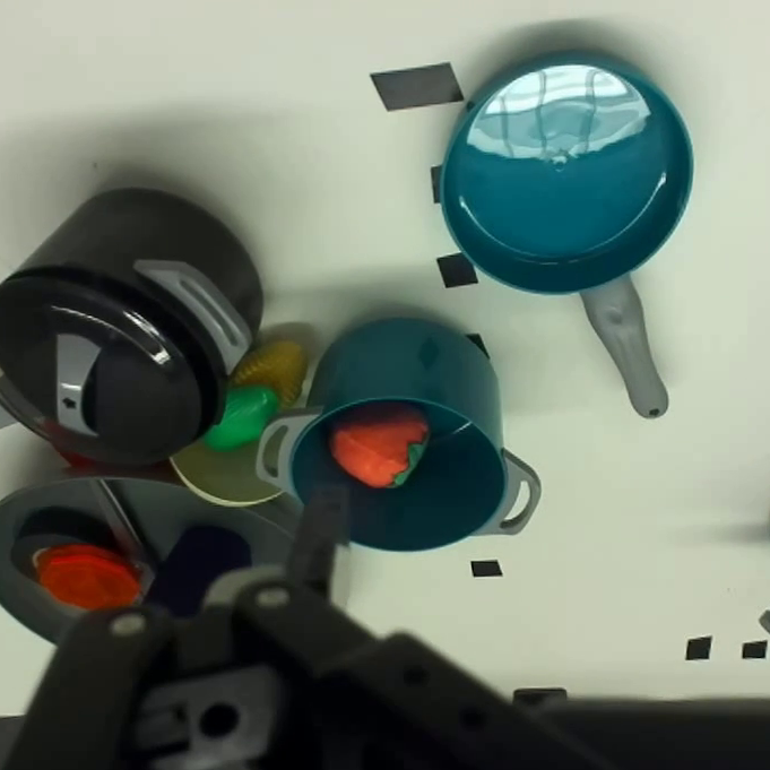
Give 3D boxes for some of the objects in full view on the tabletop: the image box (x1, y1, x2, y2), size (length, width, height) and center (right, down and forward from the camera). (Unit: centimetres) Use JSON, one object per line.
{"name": "teal frying pan", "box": [440, 53, 693, 418], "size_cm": [18.6, 11.2, 2.6], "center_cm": [11.3, -7.3, 40.9]}

